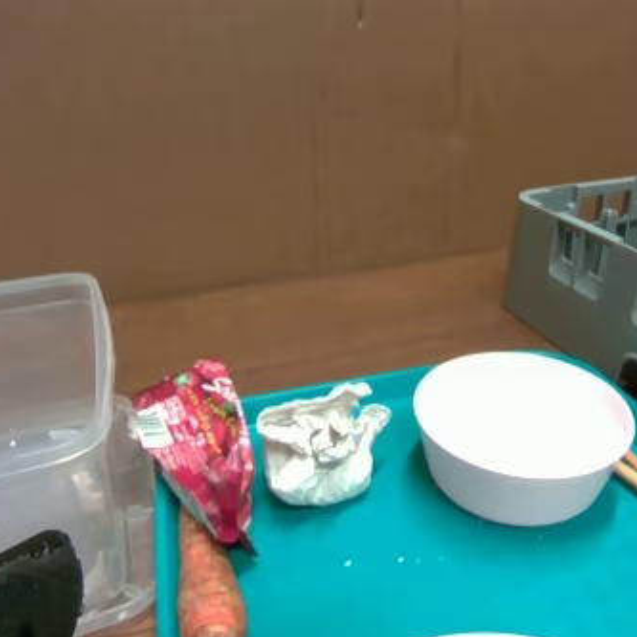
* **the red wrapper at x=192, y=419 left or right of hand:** left
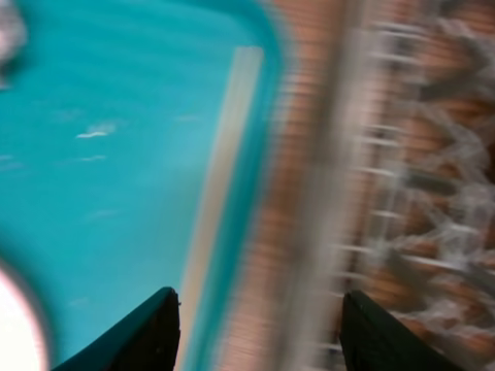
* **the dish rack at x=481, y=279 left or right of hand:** right
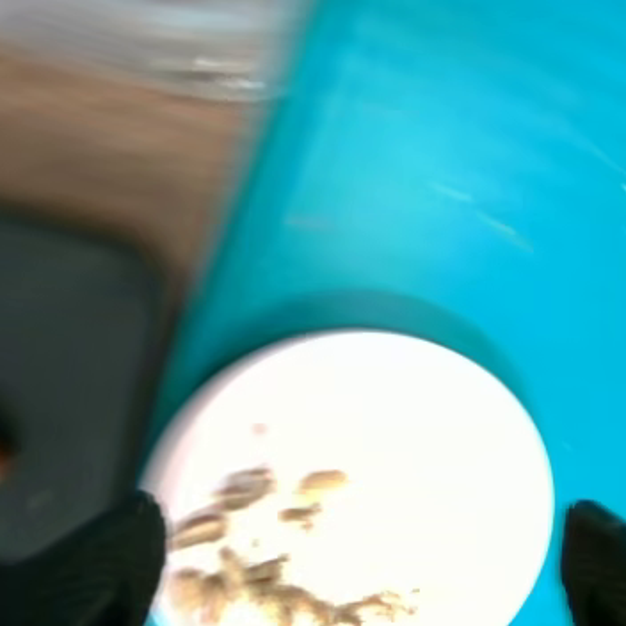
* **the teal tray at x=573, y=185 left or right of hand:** right
